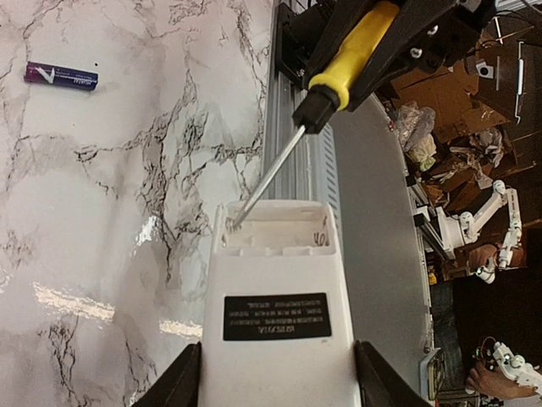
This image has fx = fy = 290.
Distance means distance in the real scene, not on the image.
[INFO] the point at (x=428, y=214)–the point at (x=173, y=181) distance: 77.2cm.
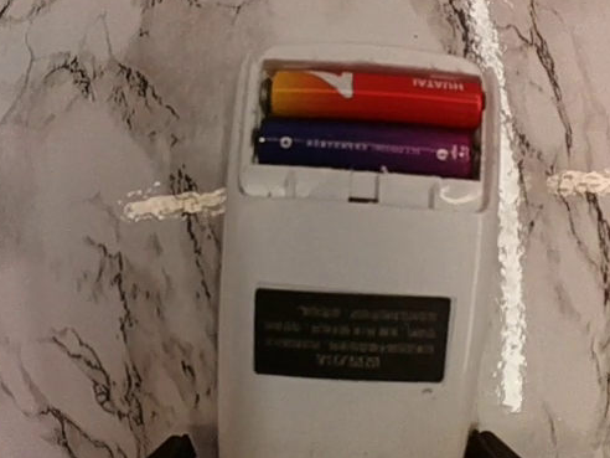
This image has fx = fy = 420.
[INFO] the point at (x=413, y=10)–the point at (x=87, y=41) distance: 8.9cm.
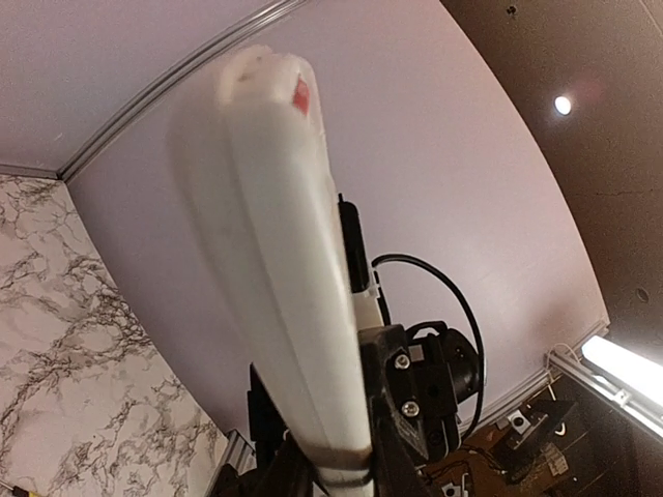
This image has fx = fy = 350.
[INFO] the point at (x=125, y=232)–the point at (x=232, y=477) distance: 56.6cm.
